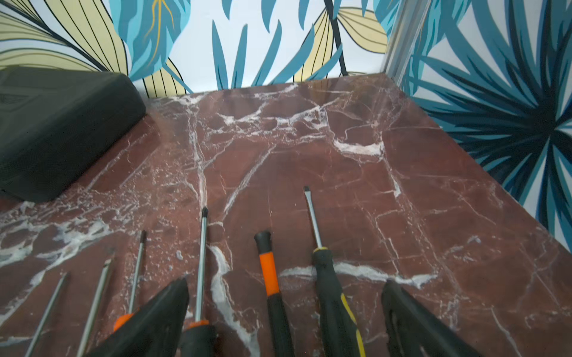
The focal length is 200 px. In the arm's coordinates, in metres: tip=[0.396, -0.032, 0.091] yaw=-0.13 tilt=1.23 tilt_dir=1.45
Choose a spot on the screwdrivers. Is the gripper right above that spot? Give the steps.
Screwdrivers: pixel (322, 271)
Going straight down, the gripper lands at: (285, 322)
Gap right in the image ≈ 0.029 m
Gap up in the image ≈ 0.030 m
Image right, in the arm's axes = (cos(yaw), sin(yaw)) = (cos(-0.13), sin(-0.13)) = (0.992, -0.130)
Image up, in the arm's axes = (-sin(yaw), cos(yaw)) = (0.130, 0.992)
Move = gap right × image right + gap up × image up = 0.029 × (0.992, -0.130) + 0.030 × (0.130, 0.992) = (0.033, 0.026) m
Goal = tip + move = (0.396, -0.032) + (0.033, 0.026) = (0.429, -0.006) m
Distance to move = √(0.033² + 0.026²) = 0.042 m
Lined up (within 0.02 m)? 0.042 ≥ 0.02, so no
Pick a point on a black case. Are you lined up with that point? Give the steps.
Black case: pixel (58, 133)
Going straight down, the gripper lands at: (285, 322)
Gap right in the image ≈ -0.255 m
Gap up in the image ≈ 0.158 m
Image right, in the arm's axes = (cos(yaw), sin(yaw)) = (cos(-0.13), sin(-0.13)) = (0.992, -0.130)
Image up, in the arm's axes = (-sin(yaw), cos(yaw)) = (0.130, 0.992)
Move = gap right × image right + gap up × image up = -0.255 × (0.992, -0.130) + 0.158 × (0.130, 0.992) = (-0.232, 0.190) m
Goal = tip + move = (0.396, -0.032) + (-0.232, 0.190) = (0.164, 0.158) m
Distance to move = √((-0.232)² + 0.190²) = 0.300 m
Lined up (within 0.02 m)? 0.300 ≥ 0.02, so no
